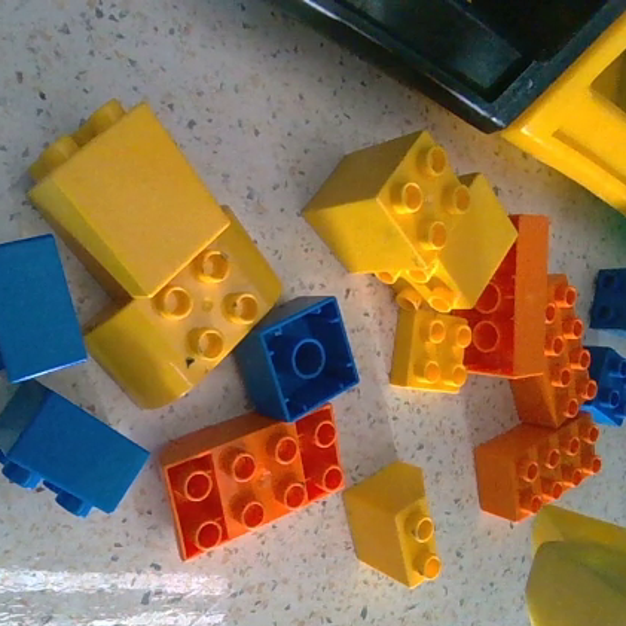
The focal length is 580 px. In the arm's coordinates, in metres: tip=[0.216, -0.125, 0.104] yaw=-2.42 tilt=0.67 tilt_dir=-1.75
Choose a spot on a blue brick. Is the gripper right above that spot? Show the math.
Blue brick: pixel (49, 439)
Where the gripper would land: (110, 474)
Offset right in the image ~ -0.015 m
Offset up in the image ~ 0.010 m
Image right, in the arm's axes = (cos(yaw), sin(yaw)) = (cos(-2.42), sin(-2.42)) = (-0.751, -0.661)
Image up, in the arm's axes = (-sin(yaw), cos(yaw)) = (0.661, -0.751)
Move = offset right * image right + offset up * image up = -0.015 * (-0.751, -0.661) + 0.010 * (0.661, -0.751) = (0.018, 0.002) m
New position = tip + move = (0.216, -0.125) + (0.018, 0.002) = (0.234, -0.123) m
Length of the move = sqrt(0.018**2 + 0.002**2) = 0.018 m
Lined up (within 0.02 m)? 0.018 < 0.02, so yes
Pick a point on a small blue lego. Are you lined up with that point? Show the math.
Small blue lego: pixel (11, 286)
Where the gripper would land: (110, 474)
Offset right in the image ~ -0.023 m
Offset up in the image ~ 0.047 m
Image right, in the arm's axes = (cos(yaw), sin(yaw)) = (cos(-2.42), sin(-2.42)) = (-0.751, -0.661)
Image up, in the arm's axes = (-sin(yaw), cos(yaw)) = (0.661, -0.751)
Move = offset right * image right + offset up * image up = -0.023 * (-0.751, -0.661) + 0.047 * (0.661, -0.751) = (0.048, -0.020) m
New position = tip + move = (0.216, -0.125) + (0.048, -0.020) = (0.264, -0.145) m
Length of the move = sqrt(0.048**2 + (-0.020)**2) = 0.052 m
Lined up (within 0.02 m)? 0.052 >= 0.02, so no
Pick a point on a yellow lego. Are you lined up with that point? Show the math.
Yellow lego: pixel (387, 506)
Where the gripper would land: (110, 474)
Offset right in the image ~ 0.106 m
Offset up in the image ~ -0.029 m
Image right, in the arm's axes = (cos(yaw), sin(yaw)) = (cos(-2.42), sin(-2.42)) = (-0.751, -0.661)
Image up, in the arm's axes = (-sin(yaw), cos(yaw)) = (0.661, -0.751)
Move = offset right * image right + offset up * image up = 0.106 * (-0.751, -0.661) + (-0.029) * (0.661, -0.751) = (-0.099, -0.048) m
New position = tip + move = (0.216, -0.125) + (-0.099, -0.048) = (0.117, -0.173) m
Length of the move = sqrt((-0.099)**2 + (-0.048)**2) = 0.110 m
Lined up (within 0.02 m)? 0.110 >= 0.02, so no
